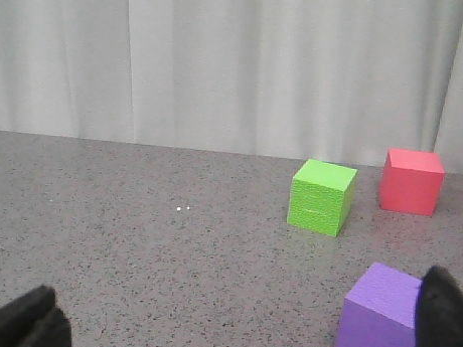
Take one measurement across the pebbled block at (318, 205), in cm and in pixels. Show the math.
True span: about 8.1 cm
Edge pixels: (313, 230), (328, 163)
Apparent span = sqrt((328 - 313)^2 + (230 - 163)^2) = 69 px
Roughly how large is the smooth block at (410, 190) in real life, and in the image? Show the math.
True span: about 7.9 cm
Edge pixels: (407, 212), (416, 151)
Apparent span = sqrt((416 - 407)^2 + (212 - 151)^2) = 62 px
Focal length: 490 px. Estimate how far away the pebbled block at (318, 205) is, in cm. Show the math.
Distance from the camera = focal length * true span / apparent span = 490 * 8.1 / 69 = 57.5 cm
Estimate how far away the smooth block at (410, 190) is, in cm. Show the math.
Distance from the camera = focal length * true span / apparent span = 490 * 7.9 / 62 = 62.4 cm
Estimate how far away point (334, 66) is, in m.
0.668
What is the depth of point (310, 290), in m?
0.472
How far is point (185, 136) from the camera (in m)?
0.739
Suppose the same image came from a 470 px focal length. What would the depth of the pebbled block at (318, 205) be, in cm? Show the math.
Distance from the camera = focal length * true span / apparent span = 470 * 8.1 / 69 = 55.2 cm
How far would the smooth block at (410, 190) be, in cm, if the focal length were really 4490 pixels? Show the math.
Distance from the camera = focal length * true span / apparent span = 4490 * 7.9 / 62 = 572.1 cm
